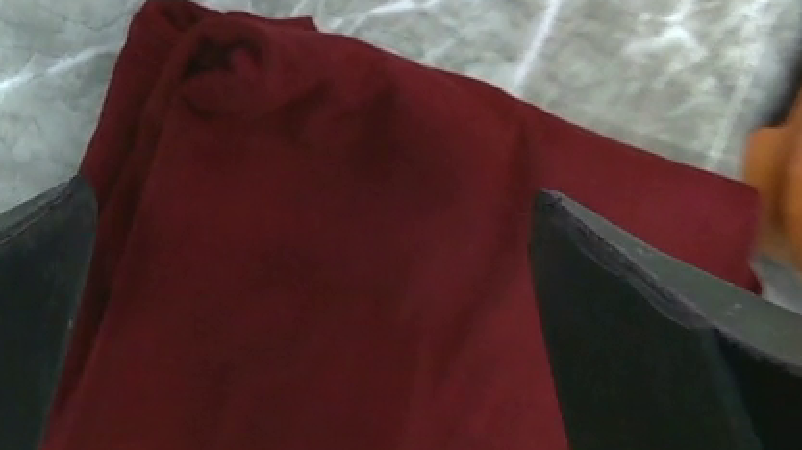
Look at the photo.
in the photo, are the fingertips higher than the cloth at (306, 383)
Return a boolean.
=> True
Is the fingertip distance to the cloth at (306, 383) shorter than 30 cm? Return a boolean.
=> True
